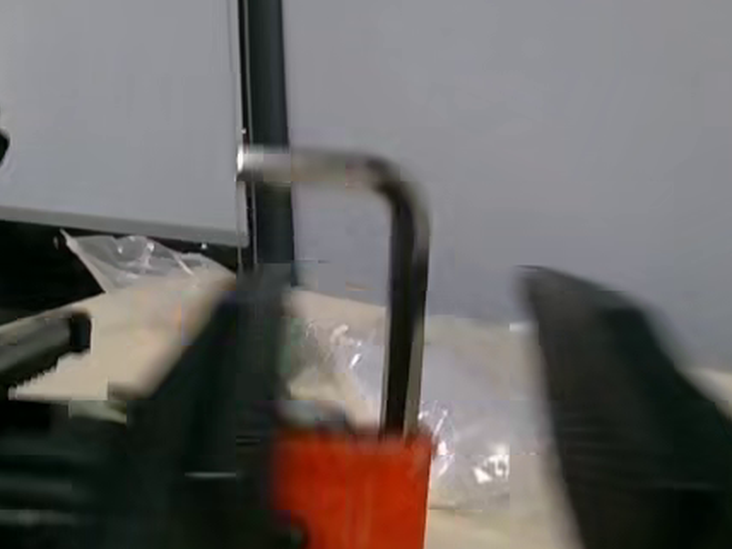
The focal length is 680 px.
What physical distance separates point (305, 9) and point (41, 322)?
2.482ft

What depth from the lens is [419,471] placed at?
0.10 metres

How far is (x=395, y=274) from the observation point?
0.11 m

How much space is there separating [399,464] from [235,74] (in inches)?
33.74

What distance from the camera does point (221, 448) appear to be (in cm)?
6.9

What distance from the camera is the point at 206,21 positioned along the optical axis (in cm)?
87.2

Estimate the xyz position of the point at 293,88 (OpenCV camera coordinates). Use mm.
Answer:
(-94, -241, 865)

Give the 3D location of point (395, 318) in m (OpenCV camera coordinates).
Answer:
(0.005, 0.007, 0.108)

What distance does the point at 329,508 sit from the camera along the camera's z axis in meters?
0.10

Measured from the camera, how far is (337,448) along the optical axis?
0.337 feet

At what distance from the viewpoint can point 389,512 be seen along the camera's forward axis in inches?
4.04

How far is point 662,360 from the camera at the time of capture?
78 millimetres

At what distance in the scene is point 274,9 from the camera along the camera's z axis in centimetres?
84.1

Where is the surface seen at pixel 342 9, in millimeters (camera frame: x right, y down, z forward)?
(-29, -325, 818)
